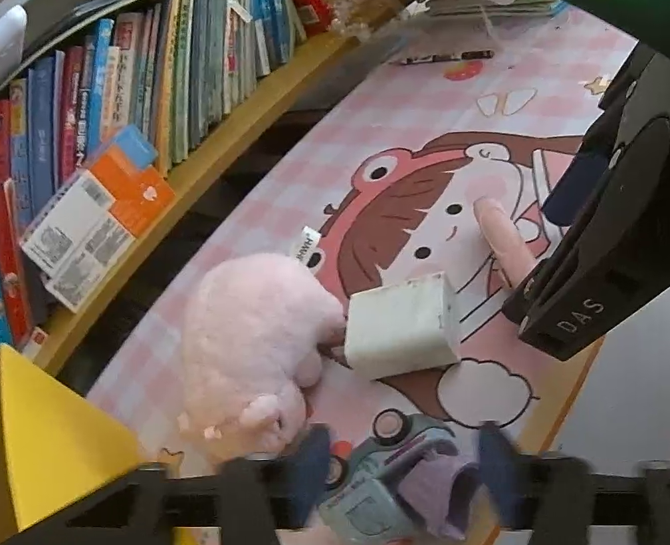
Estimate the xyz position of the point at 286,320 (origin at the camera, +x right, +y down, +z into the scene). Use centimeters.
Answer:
(-2.3, 2.2, 23.5)

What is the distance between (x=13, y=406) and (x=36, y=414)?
1.6 centimetres

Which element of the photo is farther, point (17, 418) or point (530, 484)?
point (17, 418)

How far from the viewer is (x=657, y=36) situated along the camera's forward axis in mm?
69

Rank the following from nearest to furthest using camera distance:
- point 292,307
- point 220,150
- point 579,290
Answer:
point 579,290 < point 292,307 < point 220,150

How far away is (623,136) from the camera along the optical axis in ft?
0.42

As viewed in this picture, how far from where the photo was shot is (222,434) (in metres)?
0.21

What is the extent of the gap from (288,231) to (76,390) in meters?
0.30

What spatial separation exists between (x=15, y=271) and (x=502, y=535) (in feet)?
1.50

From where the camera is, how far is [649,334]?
18.4cm

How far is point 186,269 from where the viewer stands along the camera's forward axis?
426 millimetres

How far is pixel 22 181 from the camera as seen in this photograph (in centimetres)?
39.7

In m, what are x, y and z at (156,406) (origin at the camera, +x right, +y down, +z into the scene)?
(-0.128, 0.091, 0.327)

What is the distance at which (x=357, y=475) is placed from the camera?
0.558 ft

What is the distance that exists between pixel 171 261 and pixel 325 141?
0.26 m

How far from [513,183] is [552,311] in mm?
180

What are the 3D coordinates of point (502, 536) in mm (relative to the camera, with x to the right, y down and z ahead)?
(63, 102, 165)

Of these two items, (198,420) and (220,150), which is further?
(220,150)

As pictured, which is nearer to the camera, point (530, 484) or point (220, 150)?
point (530, 484)

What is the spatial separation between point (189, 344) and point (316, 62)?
0.38m

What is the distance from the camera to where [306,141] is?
0.47m

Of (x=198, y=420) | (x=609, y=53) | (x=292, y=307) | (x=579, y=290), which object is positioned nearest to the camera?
(x=579, y=290)

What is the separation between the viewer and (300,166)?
0.44m
